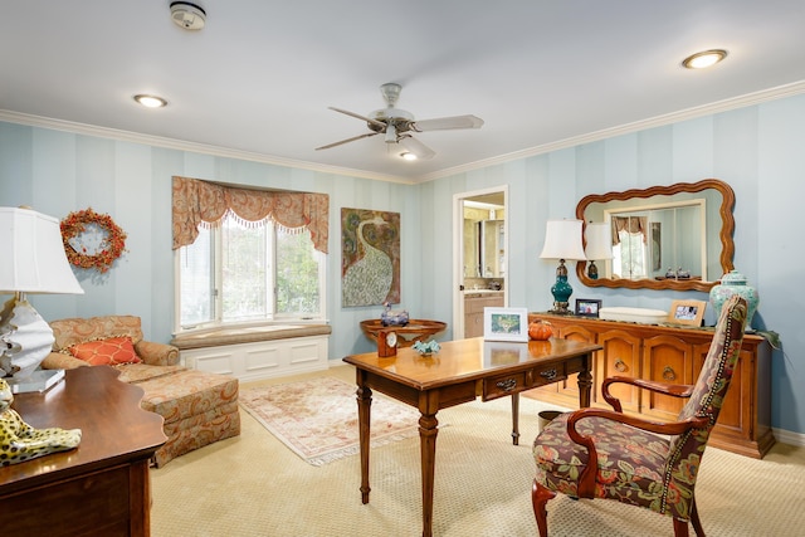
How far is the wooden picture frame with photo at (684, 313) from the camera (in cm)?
329.5
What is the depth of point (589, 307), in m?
3.924
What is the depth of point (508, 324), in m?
2.674
